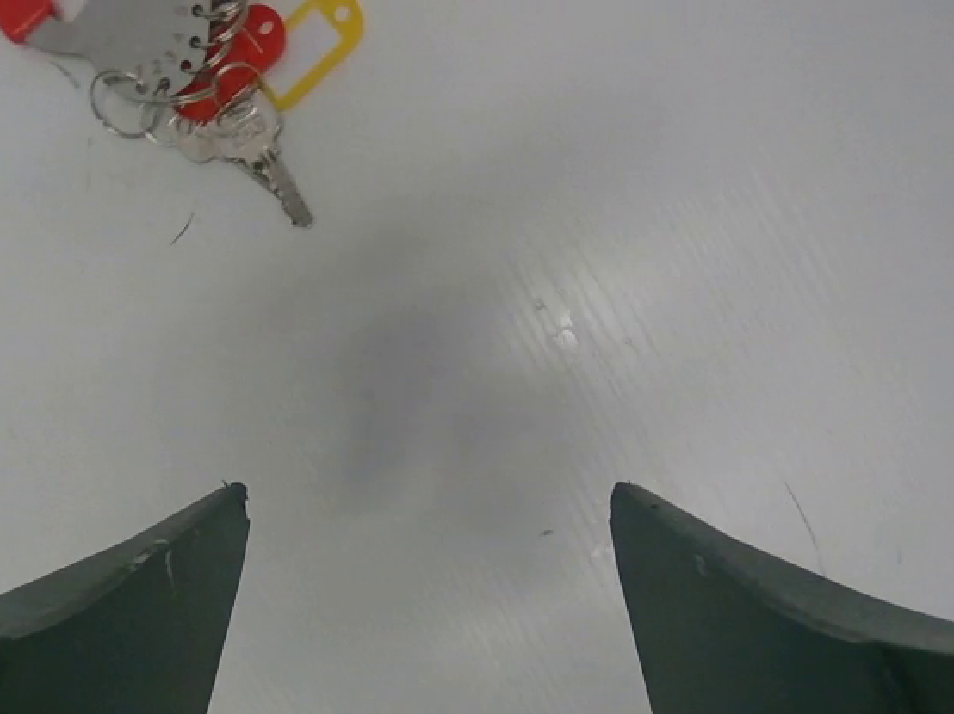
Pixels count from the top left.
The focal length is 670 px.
A gripper heading camera-left to come level with the red tag seen at (x=262, y=42) halts here. Which error is this, stopped short or overshot? stopped short
After the wrist spins the camera 360 degrees about its viewing axis, where does the red tag seen at (x=262, y=42) appear, left or right? left
